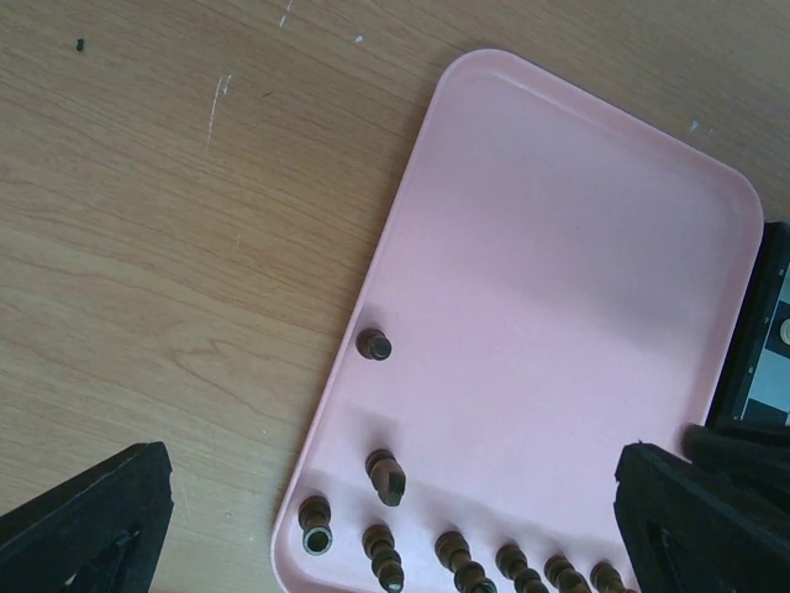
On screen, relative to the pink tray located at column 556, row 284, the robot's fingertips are lower.
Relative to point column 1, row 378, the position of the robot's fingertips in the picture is lower.
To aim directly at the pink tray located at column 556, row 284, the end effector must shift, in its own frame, down.
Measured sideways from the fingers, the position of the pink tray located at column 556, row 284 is 9 centimetres right.
